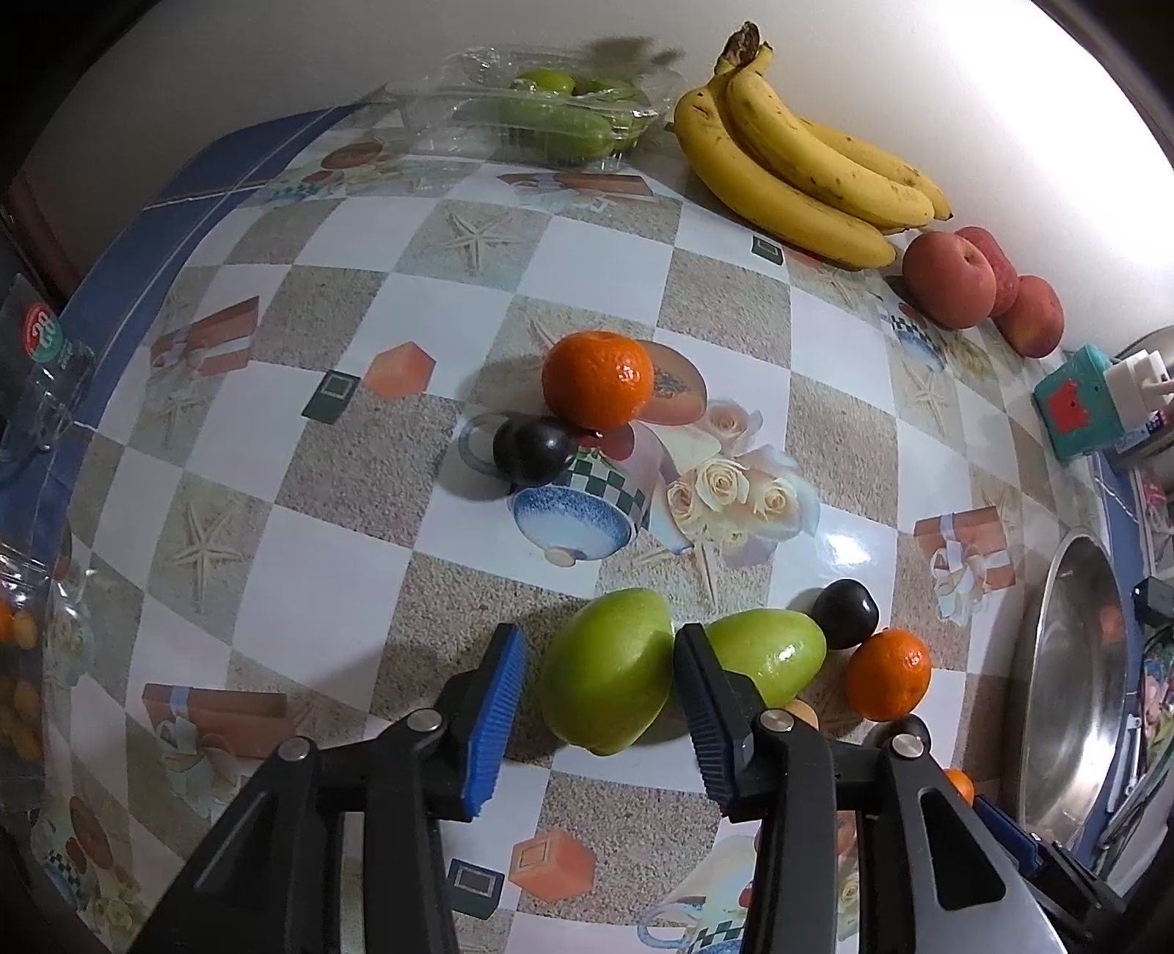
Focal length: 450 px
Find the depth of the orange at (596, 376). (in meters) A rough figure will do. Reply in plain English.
Around 0.14 metres.

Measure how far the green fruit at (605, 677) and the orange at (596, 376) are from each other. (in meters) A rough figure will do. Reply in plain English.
That's roughly 0.09 metres.

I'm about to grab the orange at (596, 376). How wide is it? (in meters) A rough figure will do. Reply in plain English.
Looks like 0.04 metres.

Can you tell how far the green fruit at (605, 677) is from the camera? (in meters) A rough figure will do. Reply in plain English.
Its depth is about 0.11 metres.

